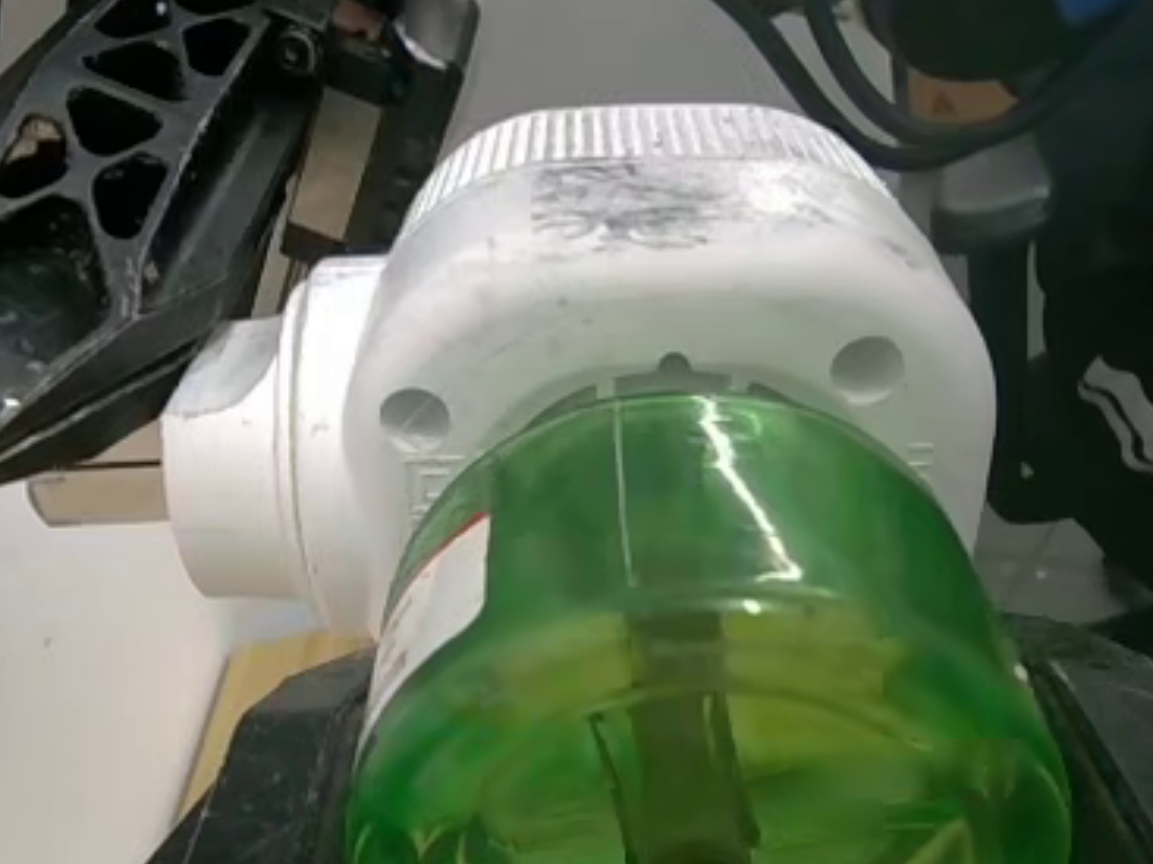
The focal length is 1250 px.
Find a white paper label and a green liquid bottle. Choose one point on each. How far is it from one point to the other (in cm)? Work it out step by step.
White paper label: pixel (438, 604), depth ≈ 7.2 cm
Green liquid bottle: pixel (711, 799), depth ≈ 6.7 cm
Offset in the image plane ≈ 1.8 cm
Depth offset = 7.2 - 6.7 = 0.5 cm
Distance = sqrt(offset in the image plane^2 + depth offset^2) = sqrt(1.8^2 + 0.5^2) = 1.9 cm
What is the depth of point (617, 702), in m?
0.064
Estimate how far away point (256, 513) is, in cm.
9.8
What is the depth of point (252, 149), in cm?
13.2
